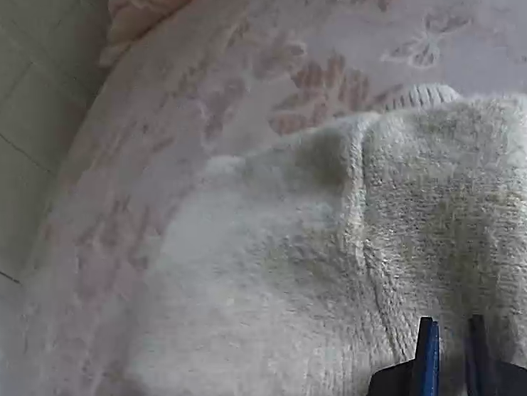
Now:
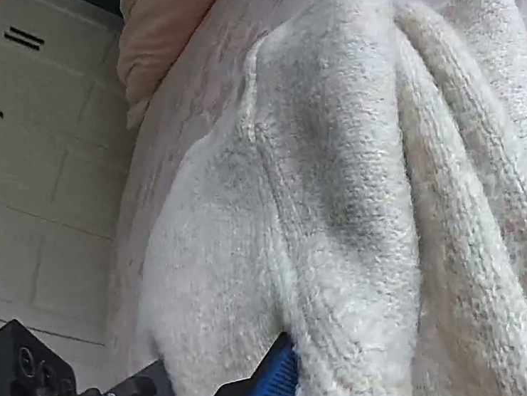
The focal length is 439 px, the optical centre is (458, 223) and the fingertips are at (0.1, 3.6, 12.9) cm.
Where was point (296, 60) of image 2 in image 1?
[436, 191]
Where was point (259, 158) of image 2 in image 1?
[369, 290]
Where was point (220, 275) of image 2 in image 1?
[291, 394]
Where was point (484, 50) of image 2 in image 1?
out of view
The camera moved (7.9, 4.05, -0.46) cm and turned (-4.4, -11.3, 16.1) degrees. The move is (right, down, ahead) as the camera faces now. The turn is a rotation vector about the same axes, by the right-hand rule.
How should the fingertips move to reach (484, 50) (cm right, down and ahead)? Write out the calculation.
In image 1: out of view, so can't triangulate
Depth by eye ≈ 14.7 cm
Right of the camera ≈ 0.9 cm
Down from the camera ≈ -6.1 cm
Offset = (right, down, depth) − fingertips = (0.9, -6.1, 14.7) − (0.1, 3.6, 12.9) = (0.8, -9.7, 1.8) cm
Between the fingers? no
